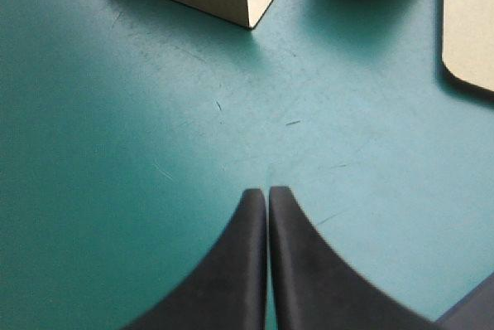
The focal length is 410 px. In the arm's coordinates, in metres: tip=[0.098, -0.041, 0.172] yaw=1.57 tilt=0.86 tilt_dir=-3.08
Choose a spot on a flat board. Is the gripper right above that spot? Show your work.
Flat board: pixel (488, 15)
Where the gripper would land: (284, 269)
Offset right in the image ≈ 0.144 m
Offset up in the image ≈ 0.152 m
Image right, in the arm's axes = (cos(yaw), sin(yaw)) = (cos(1.57), sin(1.57)) = (0.001, 1.000)
Image up, in the arm's axes = (-sin(yaw), cos(yaw)) = (-1.000, 0.001)
Move = offset right × image right + offset up × image up = 0.144 × (0.001, 1.000) + 0.152 × (-1.000, 0.001) = (-0.152, 0.144) m
Goal = tip + move = (0.098, -0.041) + (-0.152, 0.144) = (-0.054, 0.103) m
Distance to move = √((-0.152)² + 0.144²) = 0.209 m
Lined up (within 0.02 m)? 0.209 ≥ 0.02, so no
